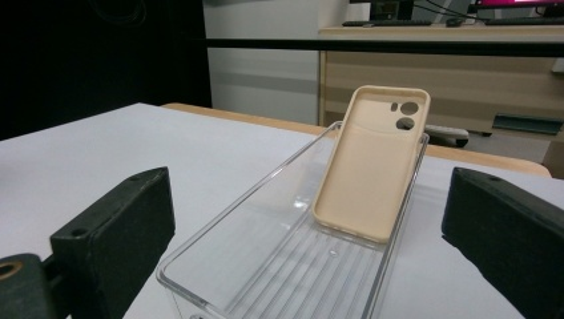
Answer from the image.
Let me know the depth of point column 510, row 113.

117.7 cm

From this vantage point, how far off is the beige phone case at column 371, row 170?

28.0 cm

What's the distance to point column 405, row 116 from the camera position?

30.4 cm

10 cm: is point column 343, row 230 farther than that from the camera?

Yep

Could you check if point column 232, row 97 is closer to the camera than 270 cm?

Yep

